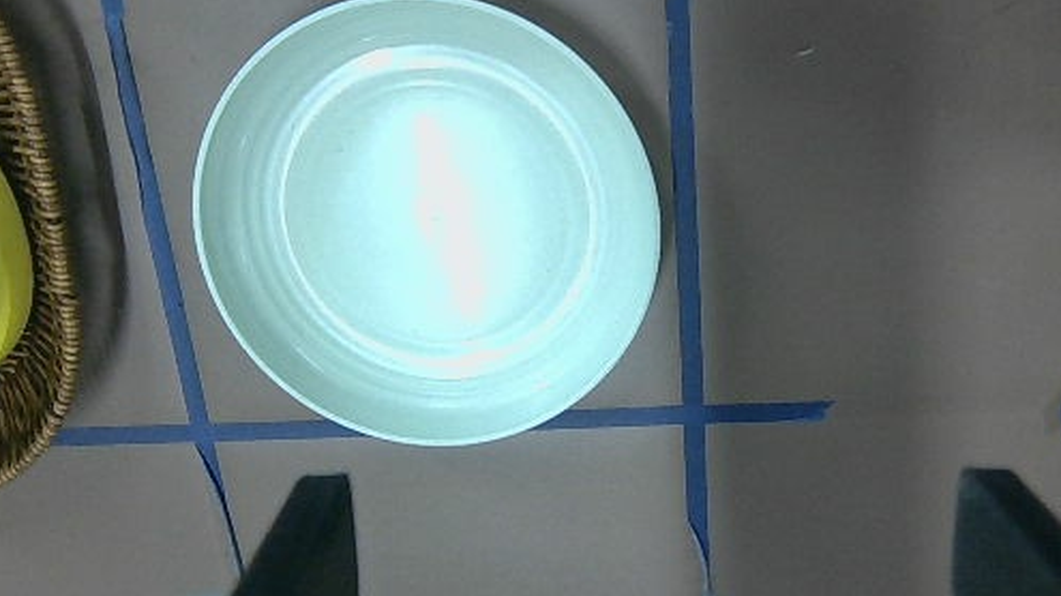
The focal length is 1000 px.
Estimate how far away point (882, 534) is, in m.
0.48
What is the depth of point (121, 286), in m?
0.46
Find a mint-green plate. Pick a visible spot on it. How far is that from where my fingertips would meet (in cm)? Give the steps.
Where the fingertips would meet: at (652, 496), depth ~ 15.9 cm
Mint-green plate: at (427, 206), depth ~ 43.3 cm
Forward = object depth - fingertip depth = 43.3 - 15.9 = 27.4 cm
Right of the fingertips ~ -7.7 cm
Down from the fingertips ~ -5.8 cm
Total distance = sqrt(forward**2 + right**2 + down**2) = sqrt(27.4**2 + (-7.7)**2 + (-5.8)**2) = 29.0 cm
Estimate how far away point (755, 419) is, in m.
0.46
